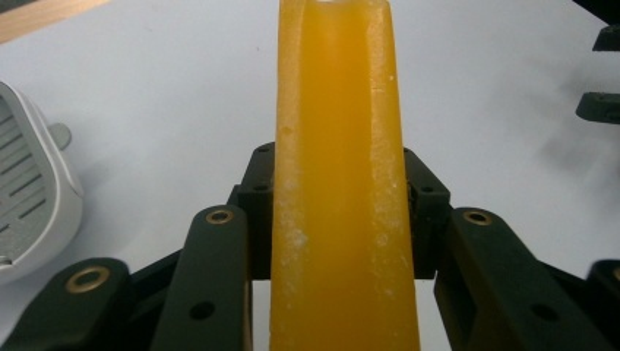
Query: From the camera's point of view, is the surface at (x=107, y=186) or the block at (x=337, y=182) farther away? Tell me briefly.
Result: The surface at (x=107, y=186) is the more distant one.
Query: In this image, is the surface at (x=165, y=32) over 0.12 m away from the camera? Return a boolean.
Result: true
Query: Depth to the surface at (x=458, y=277), please. Tell me briefly.
Result: It's 0.073 m away.
Query: Distance between the surface at (x=101, y=85) and the block at (x=337, y=182) please
Tell me briefly.
Result: About 0.271 m, straight-line.
